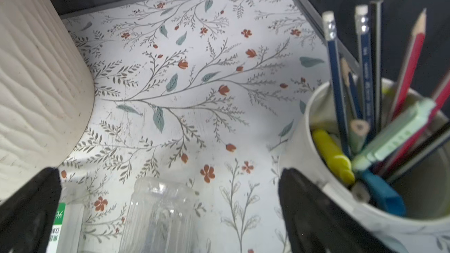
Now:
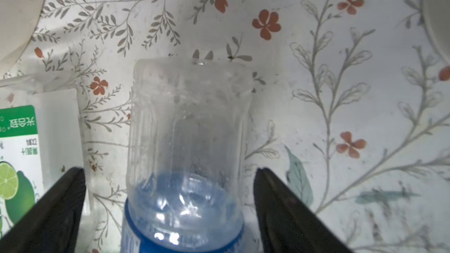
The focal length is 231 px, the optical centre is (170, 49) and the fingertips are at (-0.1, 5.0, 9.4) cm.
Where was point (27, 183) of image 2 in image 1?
out of view
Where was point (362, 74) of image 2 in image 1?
[256, 209]
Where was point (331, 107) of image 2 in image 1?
[241, 231]
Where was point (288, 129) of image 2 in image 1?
[219, 245]
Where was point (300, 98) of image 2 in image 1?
[225, 223]
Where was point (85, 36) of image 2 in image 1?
[100, 166]
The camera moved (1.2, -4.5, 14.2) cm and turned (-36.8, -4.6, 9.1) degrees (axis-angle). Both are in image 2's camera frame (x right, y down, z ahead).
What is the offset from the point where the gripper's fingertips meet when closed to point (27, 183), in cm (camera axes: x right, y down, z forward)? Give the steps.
Same point in image 1: out of view, so can't triangulate
Depth: about 14.8 cm
Right of the camera: about -9.2 cm
Down from the camera: about 8.1 cm
From the fingertips = (right, down, depth) - fingertips = (-9.2, 8.1, 14.8) - (-0.1, 5.0, 9.4) = (-9.1, 3.1, 5.4) cm
Is that point where the fingertips would close? no
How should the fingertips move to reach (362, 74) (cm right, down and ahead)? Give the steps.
Same point in image 1: (256, 209)
Lens distortion: small
Without the rotation = (256, 209) rotated by (36.8, 4.6, -9.1) degrees = (272, 29)
Parallax in x = 272 - 362 = -90 px
Pixels from centre = 272 - 170 = 102 px
Depth = (focal length * move right - pixels from centre * move ahead) / parallax = (231 * 1.2 - 102 * 14.2) / (-90) = (277.2 - 1448.4) / (-90) = -1171.2 / (-90) = 13.0 cm
Right of the camera = (x - centre x) * depth / focal length = (362 - 170) * 13.0 / 231 = 10.8 cm
Down from the camera = (y - centre y) * depth / focal length = (74 - 49) * 13.0 / 231 = 1.4 cm
From the fingertips = (right, down, depth) - fingertips = (10.8, 1.4, 13.0) - (-0.1, 5.0, 9.4) = (10.9, -3.6, 3.6) cm
Is that point where the fingertips would close? no
